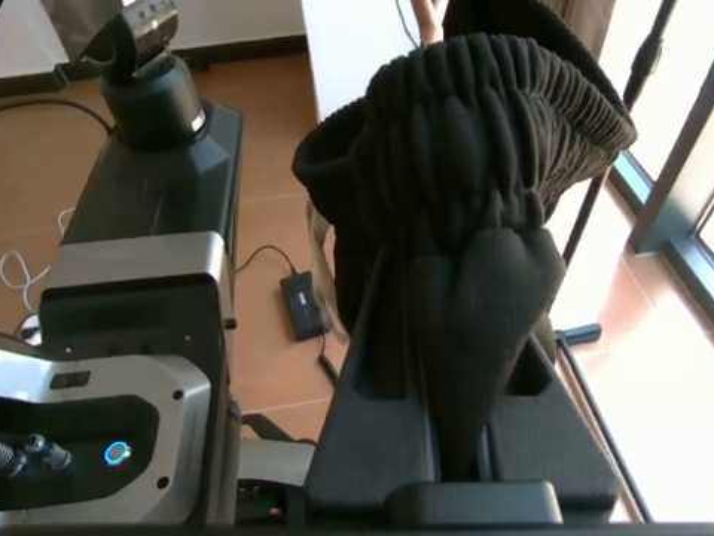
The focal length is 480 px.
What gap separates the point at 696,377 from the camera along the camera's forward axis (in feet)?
3.894

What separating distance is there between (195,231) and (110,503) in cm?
23.6

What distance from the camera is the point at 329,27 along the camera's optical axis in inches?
68.34

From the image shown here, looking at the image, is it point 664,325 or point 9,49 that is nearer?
point 664,325

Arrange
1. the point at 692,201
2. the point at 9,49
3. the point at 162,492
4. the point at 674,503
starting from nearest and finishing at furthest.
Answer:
the point at 162,492, the point at 674,503, the point at 692,201, the point at 9,49

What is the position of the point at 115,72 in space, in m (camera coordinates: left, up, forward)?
(0.233, 0.190, 0.481)

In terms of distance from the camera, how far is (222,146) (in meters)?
0.546

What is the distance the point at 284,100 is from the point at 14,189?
120.2cm

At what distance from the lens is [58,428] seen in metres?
0.371

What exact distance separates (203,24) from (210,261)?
2.516 meters

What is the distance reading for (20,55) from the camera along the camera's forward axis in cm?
249.4

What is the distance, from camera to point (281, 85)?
7.946 feet

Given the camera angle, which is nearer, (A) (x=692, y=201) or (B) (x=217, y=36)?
(A) (x=692, y=201)

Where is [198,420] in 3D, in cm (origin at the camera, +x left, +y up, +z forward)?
(11.6, -11.3, 36.3)

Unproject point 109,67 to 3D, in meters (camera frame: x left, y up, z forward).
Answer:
(0.235, 0.192, 0.475)

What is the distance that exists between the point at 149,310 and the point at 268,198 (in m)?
1.478

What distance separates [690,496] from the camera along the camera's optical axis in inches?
39.76

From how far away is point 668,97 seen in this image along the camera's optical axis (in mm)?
1476

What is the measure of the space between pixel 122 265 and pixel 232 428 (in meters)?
0.178

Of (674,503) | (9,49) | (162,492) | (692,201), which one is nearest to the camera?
(162,492)

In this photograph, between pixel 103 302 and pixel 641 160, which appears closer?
pixel 103 302

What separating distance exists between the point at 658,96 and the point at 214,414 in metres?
1.742

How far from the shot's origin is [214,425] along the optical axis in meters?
0.371
